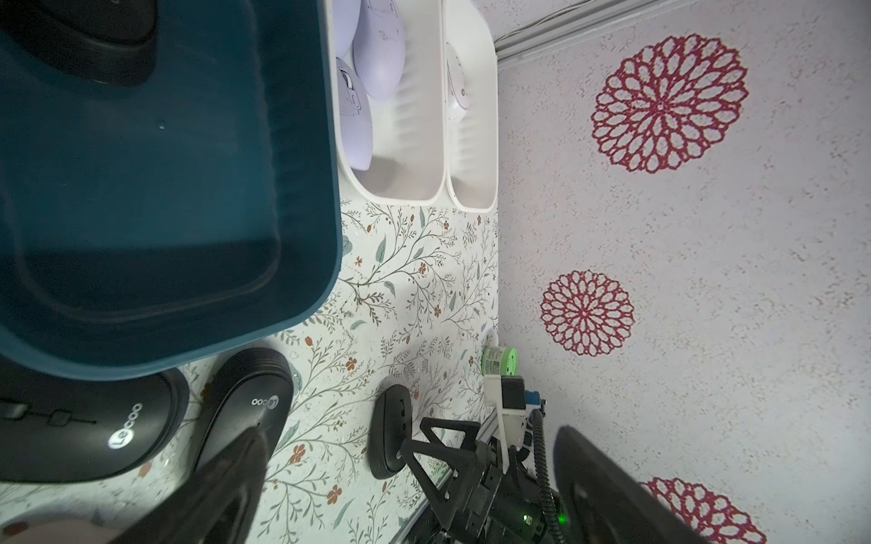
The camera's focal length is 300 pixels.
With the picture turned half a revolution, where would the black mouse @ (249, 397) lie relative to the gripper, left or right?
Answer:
right
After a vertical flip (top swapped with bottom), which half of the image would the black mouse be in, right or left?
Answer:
left
